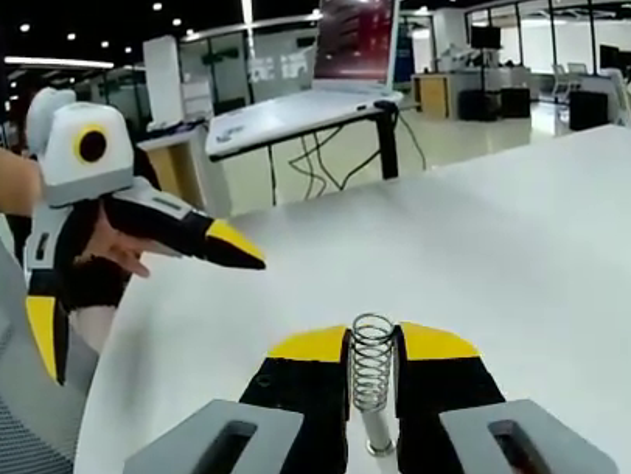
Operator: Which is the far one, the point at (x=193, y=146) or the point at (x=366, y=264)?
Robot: The point at (x=193, y=146).
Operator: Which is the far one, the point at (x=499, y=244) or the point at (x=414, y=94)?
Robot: The point at (x=414, y=94).
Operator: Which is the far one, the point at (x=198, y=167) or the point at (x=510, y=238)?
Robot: The point at (x=198, y=167).
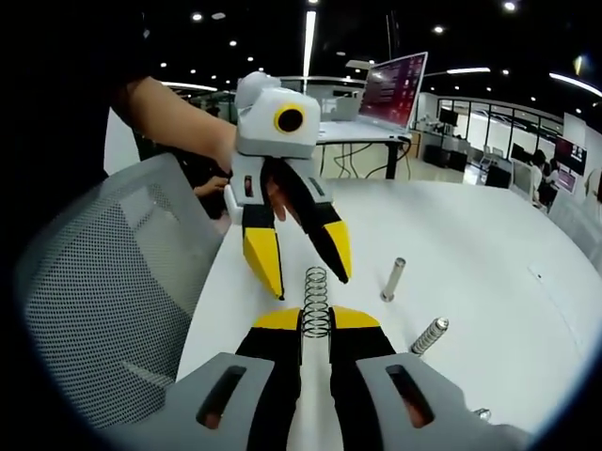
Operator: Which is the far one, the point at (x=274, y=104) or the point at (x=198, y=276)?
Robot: The point at (x=198, y=276).
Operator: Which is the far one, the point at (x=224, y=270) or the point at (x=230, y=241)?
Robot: The point at (x=230, y=241).
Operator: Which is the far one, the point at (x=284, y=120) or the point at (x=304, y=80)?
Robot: The point at (x=304, y=80).
